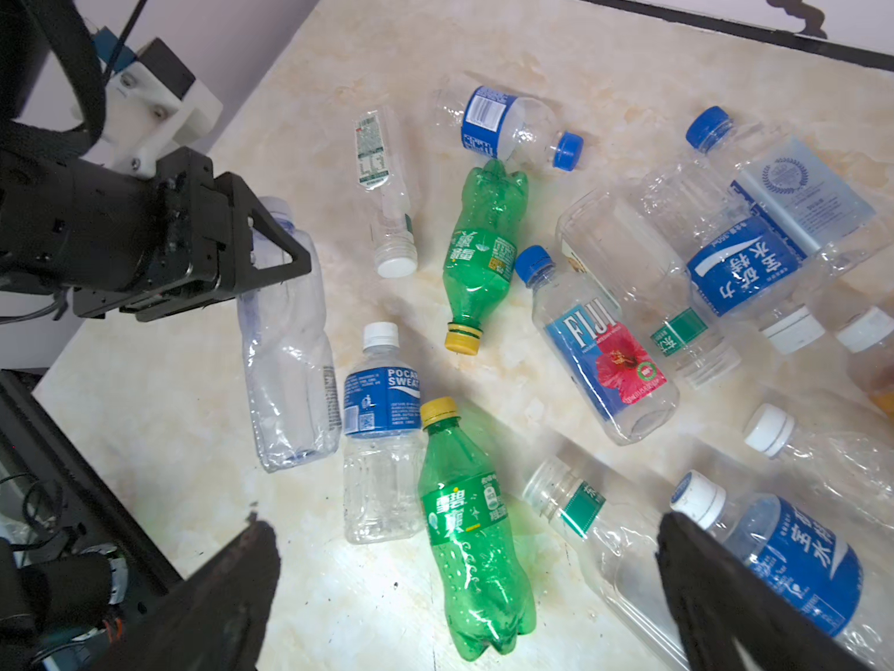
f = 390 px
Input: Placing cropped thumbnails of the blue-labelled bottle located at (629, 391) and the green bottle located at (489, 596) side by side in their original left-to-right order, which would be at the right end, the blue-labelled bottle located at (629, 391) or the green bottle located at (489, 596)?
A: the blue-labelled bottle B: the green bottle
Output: A: the blue-labelled bottle
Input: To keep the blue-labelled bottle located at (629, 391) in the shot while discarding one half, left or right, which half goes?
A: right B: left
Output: B: left
